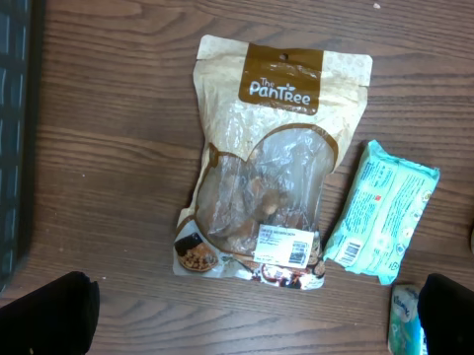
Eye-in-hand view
Along the gripper's pointing direction, how far is the fingertip plane from the brown snack pouch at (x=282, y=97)? Reply in plain English.
=> Depth-wise, along the approach, the brown snack pouch lies in front of the fingers by 21.0cm.
Seen from my wrist camera, is the brown snack pouch above or below my line, and how far? Reply in plain English.
=> Viewed through the wrist-mounted camera, the brown snack pouch is displaced vertically from the gripper's boresight by 1.3cm up.
sideways move needed to align with the brown snack pouch? Reply in plain English.
=> The horizontal offset in the image from the tool tip to the brown snack pouch is 3.0cm right.
